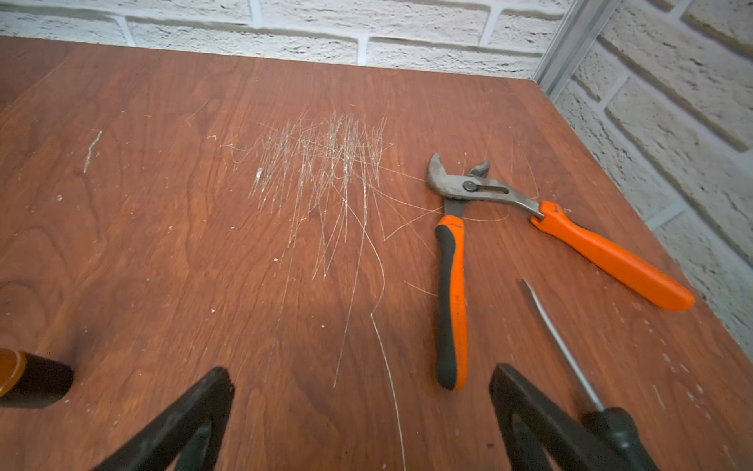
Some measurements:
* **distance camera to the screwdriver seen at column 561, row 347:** 16 centimeters
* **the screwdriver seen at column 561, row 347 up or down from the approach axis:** down
